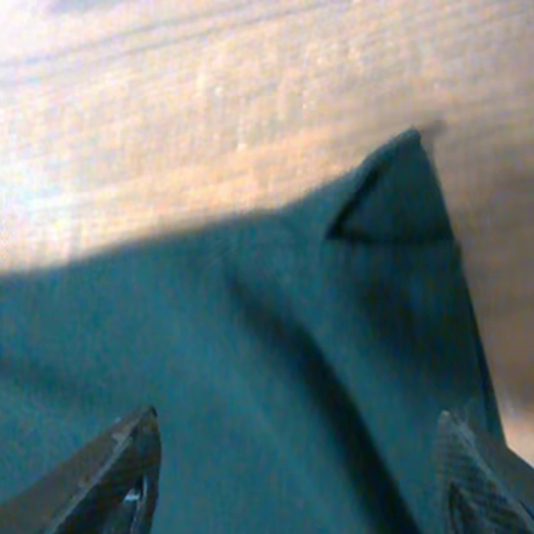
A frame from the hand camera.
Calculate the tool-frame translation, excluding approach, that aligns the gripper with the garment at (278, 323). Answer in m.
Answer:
You'd move 0.008 m to the left and 0.022 m down.
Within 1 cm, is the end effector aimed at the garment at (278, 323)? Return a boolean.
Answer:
false
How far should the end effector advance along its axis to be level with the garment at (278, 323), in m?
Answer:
That'd be 0.083 m.
